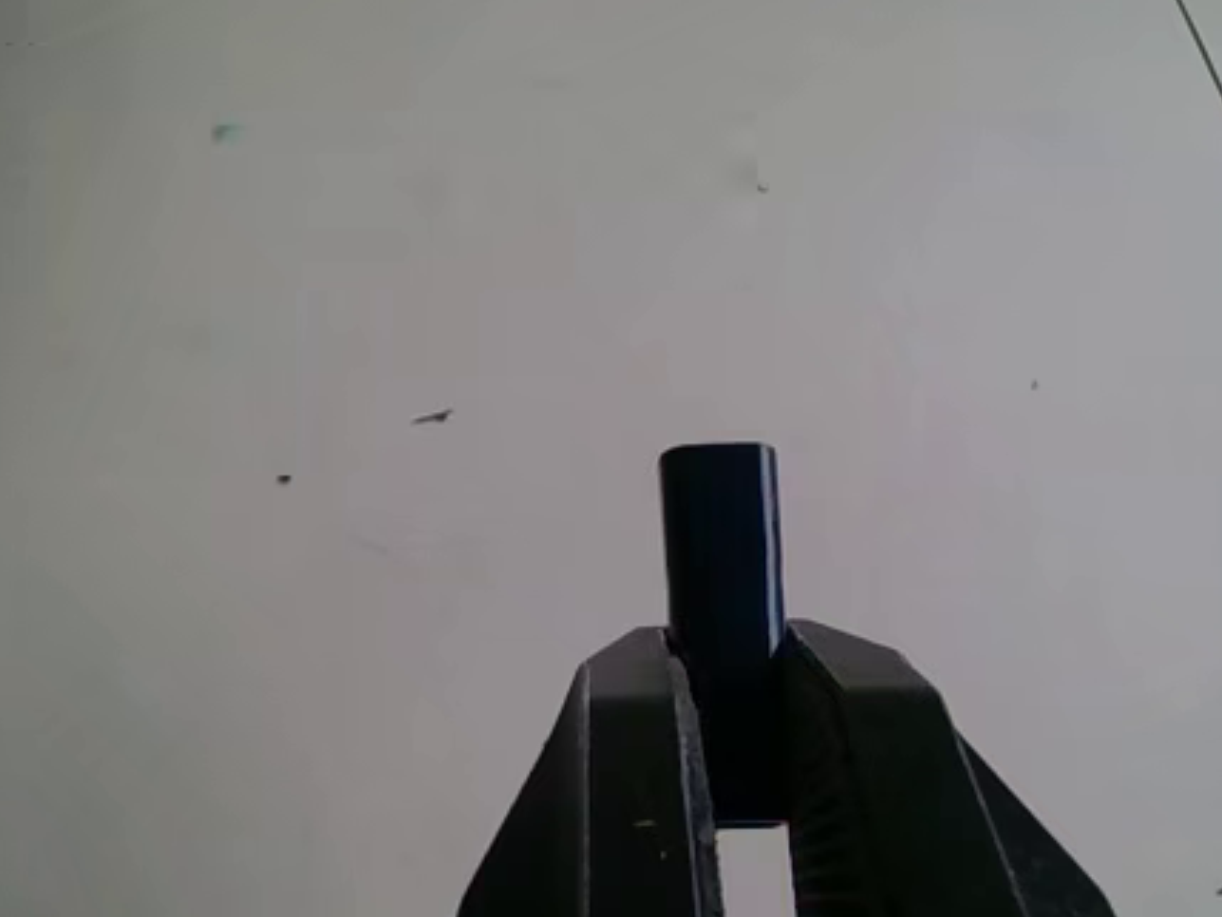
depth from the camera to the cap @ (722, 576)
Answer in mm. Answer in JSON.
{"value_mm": 95}
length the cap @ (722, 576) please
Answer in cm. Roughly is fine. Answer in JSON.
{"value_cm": 3}
